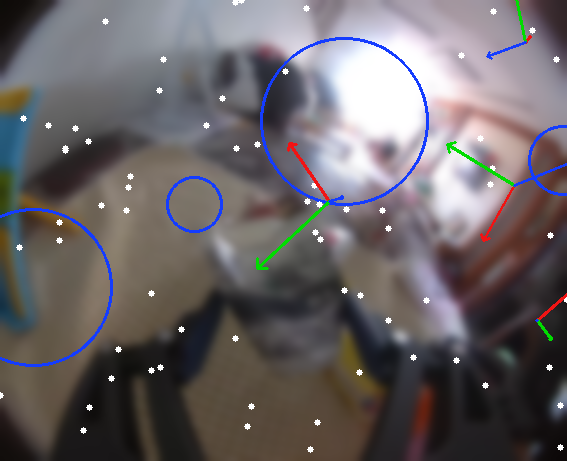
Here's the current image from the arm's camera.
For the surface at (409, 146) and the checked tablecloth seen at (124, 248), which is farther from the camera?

the surface at (409, 146)

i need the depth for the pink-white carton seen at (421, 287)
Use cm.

29.2 cm

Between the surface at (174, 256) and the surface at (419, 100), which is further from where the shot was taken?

the surface at (419, 100)

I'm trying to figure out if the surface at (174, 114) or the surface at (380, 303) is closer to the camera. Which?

the surface at (380, 303)

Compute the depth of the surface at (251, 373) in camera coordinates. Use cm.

15.9 cm

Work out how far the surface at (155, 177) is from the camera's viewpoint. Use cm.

26.8 cm

